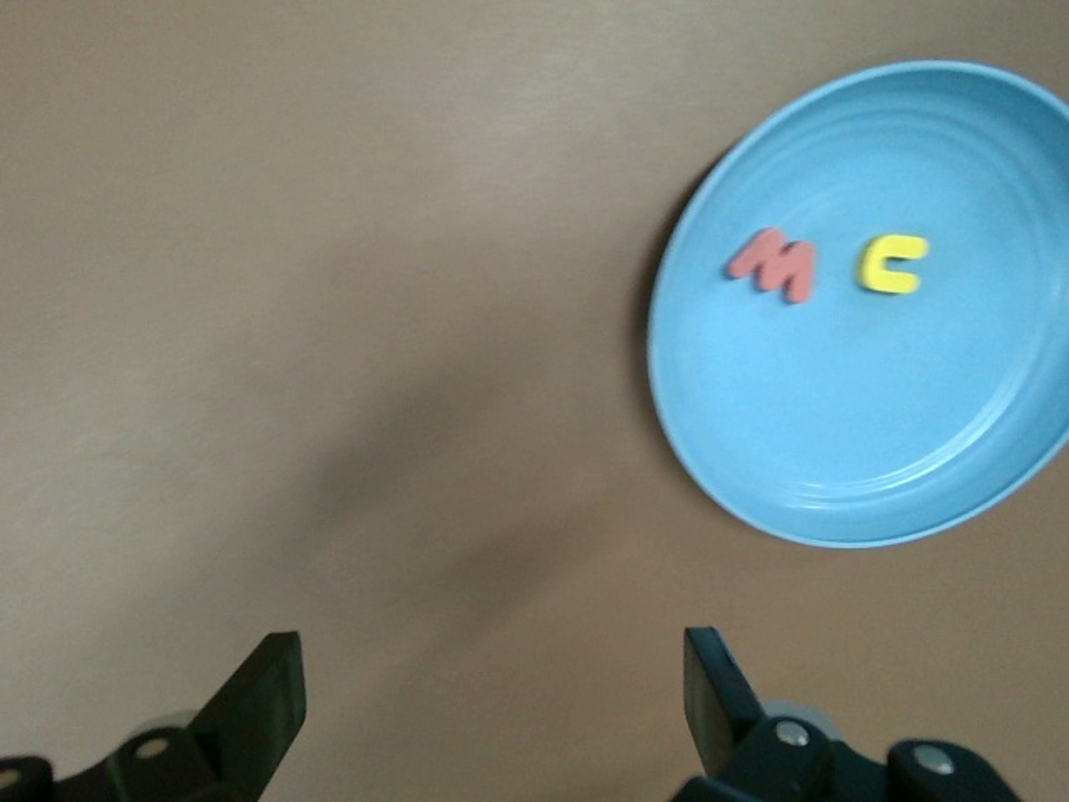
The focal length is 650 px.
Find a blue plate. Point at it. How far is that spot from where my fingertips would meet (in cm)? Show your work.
Where the fingertips would meet: pixel (495, 639), depth: about 16.4 cm
Blue plate: pixel (856, 416), depth: about 29.2 cm
Ahead = object depth - fingertip depth = 29.2 - 16.4 = 12.8 cm
Right of the fingertips: about 15.5 cm
Down from the fingertips: about -5.4 cm
Total distance = sqrt(ahead^2 + right^2 + down^2) = sqrt(12.8^2 + 15.5^2 + (-5.4)^2) = 20.8 cm
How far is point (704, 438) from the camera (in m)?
0.280
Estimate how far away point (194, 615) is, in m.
0.311
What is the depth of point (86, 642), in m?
0.312
